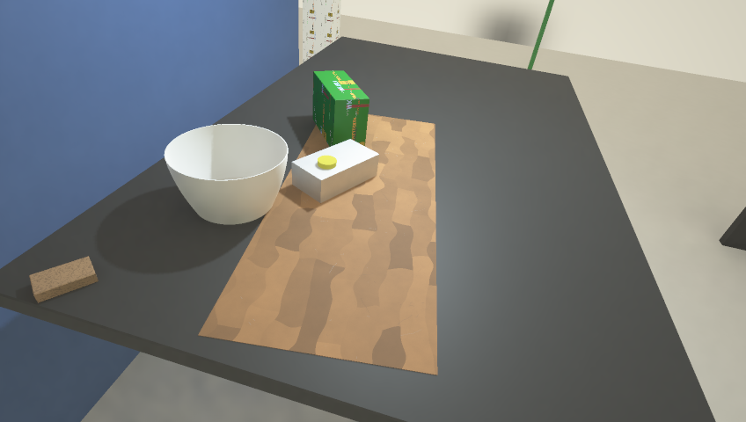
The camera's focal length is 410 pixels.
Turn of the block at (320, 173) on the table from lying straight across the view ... 48°
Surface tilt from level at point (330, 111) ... 90°
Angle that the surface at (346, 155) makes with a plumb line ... 90°
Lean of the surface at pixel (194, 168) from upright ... 17°
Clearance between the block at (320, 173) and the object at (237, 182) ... 0.026 meters
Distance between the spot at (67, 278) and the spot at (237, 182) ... 0.232 meters
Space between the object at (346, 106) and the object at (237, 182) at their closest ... 0.157 meters
